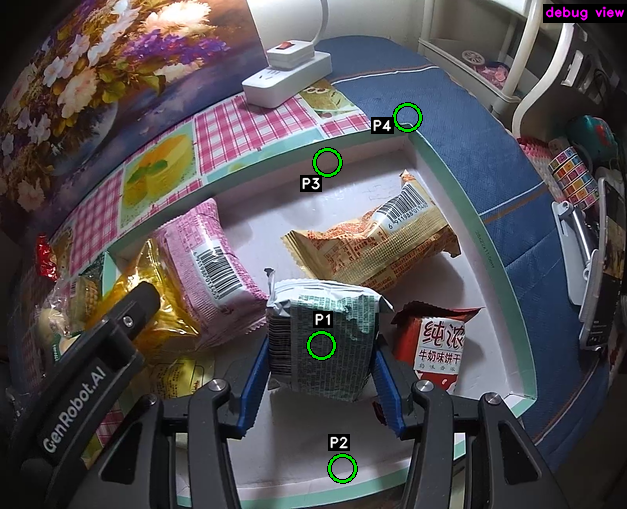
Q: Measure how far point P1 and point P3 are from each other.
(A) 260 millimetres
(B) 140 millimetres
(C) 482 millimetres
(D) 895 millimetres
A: (B) 140 millimetres
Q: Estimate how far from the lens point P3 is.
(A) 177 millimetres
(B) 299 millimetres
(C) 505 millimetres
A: (A) 177 millimetres
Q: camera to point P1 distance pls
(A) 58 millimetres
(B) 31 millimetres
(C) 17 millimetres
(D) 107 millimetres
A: (D) 107 millimetres
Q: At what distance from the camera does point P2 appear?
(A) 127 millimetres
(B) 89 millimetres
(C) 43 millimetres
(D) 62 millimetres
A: (A) 127 millimetres
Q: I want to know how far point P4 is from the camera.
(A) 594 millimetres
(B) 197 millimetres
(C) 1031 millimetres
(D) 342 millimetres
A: (B) 197 millimetres
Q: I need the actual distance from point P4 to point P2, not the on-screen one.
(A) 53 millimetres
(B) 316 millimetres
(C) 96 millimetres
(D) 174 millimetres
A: (B) 316 millimetres
